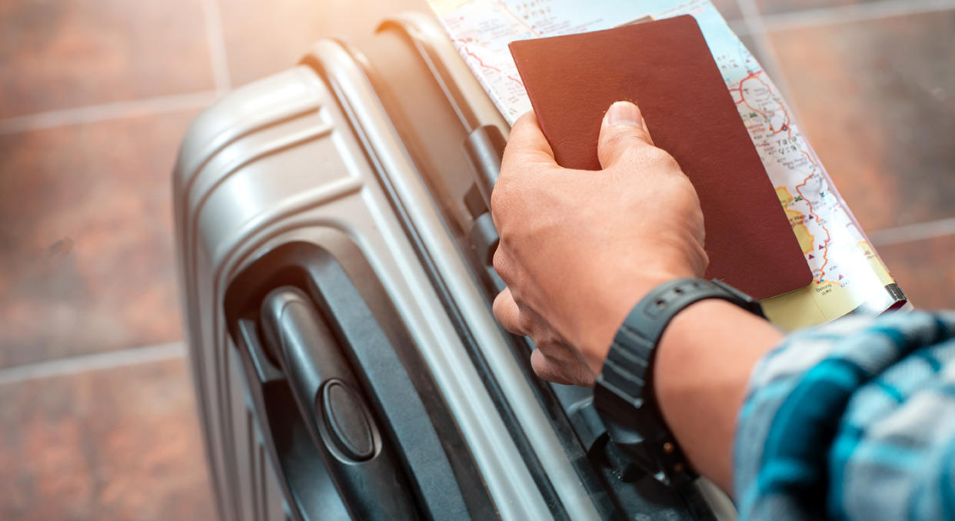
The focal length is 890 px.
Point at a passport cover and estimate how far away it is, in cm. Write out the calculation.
Location: (676, 130)
Opposite edges: (567, 35), (811, 276)
Apparent size = √((811 − 567)² + (276 − 35)²) = 343 px
Real size ≈ 12.8 cm
Distance = focal length × real size / apparent size = 890 × 12.8 / 343 = 33.2 cm
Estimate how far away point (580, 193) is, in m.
0.292
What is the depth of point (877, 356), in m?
0.206
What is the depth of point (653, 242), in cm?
27.5
